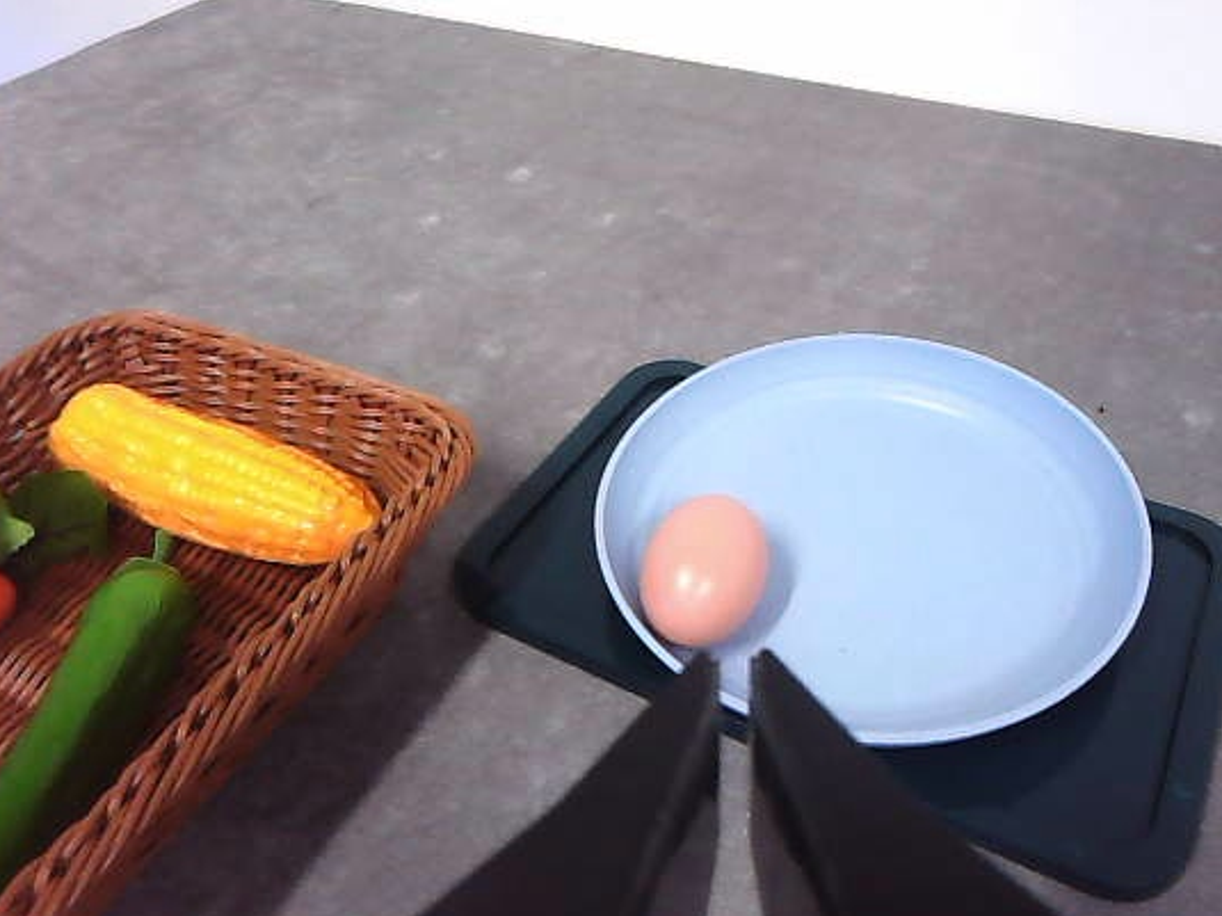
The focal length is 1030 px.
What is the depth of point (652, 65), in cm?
77.1
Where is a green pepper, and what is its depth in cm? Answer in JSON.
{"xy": [119, 665], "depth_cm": 31.9}
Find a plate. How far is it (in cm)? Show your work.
Position in the image: (951, 515)
Edge pixels: (605, 469), (1139, 602)
Size in the image = sqrt((1139 - 605)^2 + (602 - 469)^2) = 550 px
Actual size: about 19.5 cm
Depth = focal length * actual size / size in the image = 1030 * 19.5 / 550 = 36.5 cm
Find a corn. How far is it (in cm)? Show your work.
Position in the image: (220, 483)
Edge pixels: (192, 538), (231, 423)
Size in the image = sqrt((231 - 192)^2 + (538 - 423)^2) = 121 px
Actual size: about 4.3 cm
Depth = focal length * actual size / size in the image = 1030 * 4.3 / 121 = 36.6 cm
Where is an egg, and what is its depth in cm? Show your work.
Position in the image: (706, 556)
Edge pixels: (642, 569), (768, 569)
Size in the image = 768 - 642 = 126 px
Actual size: about 4.3 cm
Depth = focal length * actual size / size in the image = 1030 * 4.3 / 126 = 35.2 cm
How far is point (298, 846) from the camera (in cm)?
31.7
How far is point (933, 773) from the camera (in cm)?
32.7
